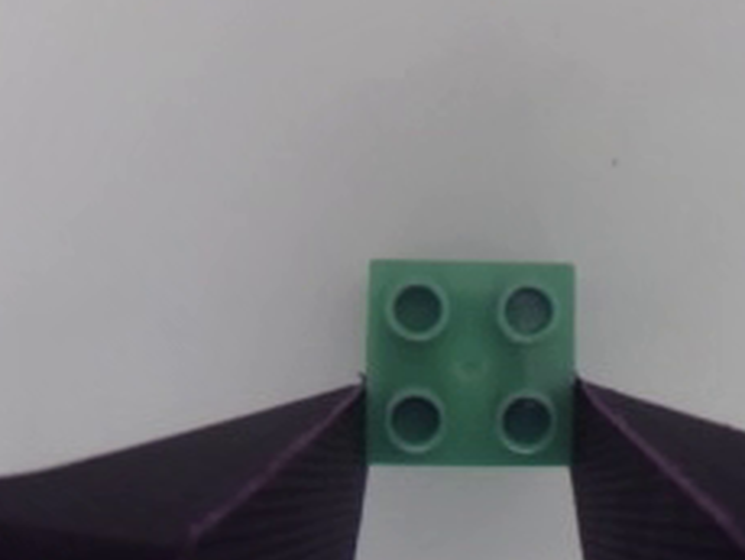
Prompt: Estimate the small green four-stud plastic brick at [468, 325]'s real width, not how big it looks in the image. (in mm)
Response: 30mm

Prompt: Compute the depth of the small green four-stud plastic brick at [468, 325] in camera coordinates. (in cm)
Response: 10.7cm

